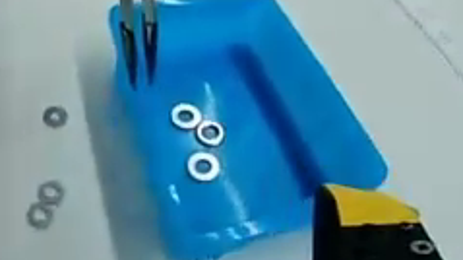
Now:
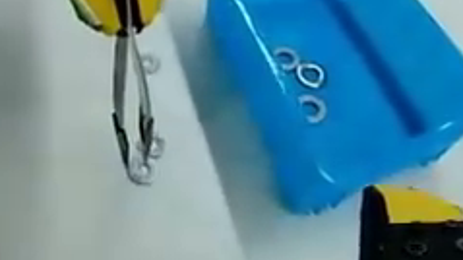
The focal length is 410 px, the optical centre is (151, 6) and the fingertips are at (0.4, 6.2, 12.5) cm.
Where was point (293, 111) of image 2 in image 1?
[184, 170]
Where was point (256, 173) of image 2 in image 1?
[146, 226]
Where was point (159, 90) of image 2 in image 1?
[64, 145]
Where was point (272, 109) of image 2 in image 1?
[155, 171]
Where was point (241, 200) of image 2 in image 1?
[129, 251]
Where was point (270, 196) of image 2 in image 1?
[157, 248]
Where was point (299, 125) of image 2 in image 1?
[187, 183]
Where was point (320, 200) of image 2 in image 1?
[202, 255]
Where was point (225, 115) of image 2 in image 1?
[123, 170]
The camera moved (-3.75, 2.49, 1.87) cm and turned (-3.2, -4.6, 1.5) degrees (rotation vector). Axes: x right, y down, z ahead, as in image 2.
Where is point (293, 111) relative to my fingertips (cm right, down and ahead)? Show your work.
In image 1: (184, 170)
Lens distortion: too large to triangulate
Depth by eye ~ 16.4 cm
Right of the camera ~ 6.1 cm
Down from the camera ~ 4.5 cm
Offset = (right, down, depth) - fingertips = (6.1, 4.5, 16.4) - (0.4, 6.2, 12.5) = (5.7, -1.7, 3.9) cm
Would closing now pinch that exact spot? no
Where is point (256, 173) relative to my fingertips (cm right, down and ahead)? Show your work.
In image 1: (146, 226)
Lens distortion: too large to triangulate
Depth by eye ~ 19.3 cm
Right of the camera ~ 5.4 cm
Down from the camera ~ 8.5 cm
Offset = (right, down, depth) - fingertips = (5.4, 8.5, 19.3) - (0.4, 6.2, 12.5) = (5.0, 2.3, 6.8) cm
Would closing now pinch that exact spot? no
